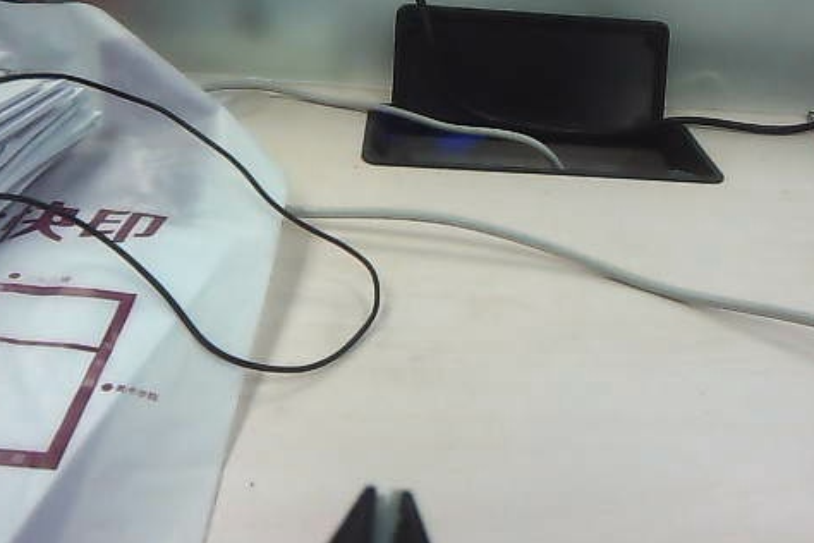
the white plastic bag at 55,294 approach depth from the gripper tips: 21 cm
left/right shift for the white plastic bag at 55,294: Left 17 cm
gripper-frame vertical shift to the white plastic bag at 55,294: Down 13 cm
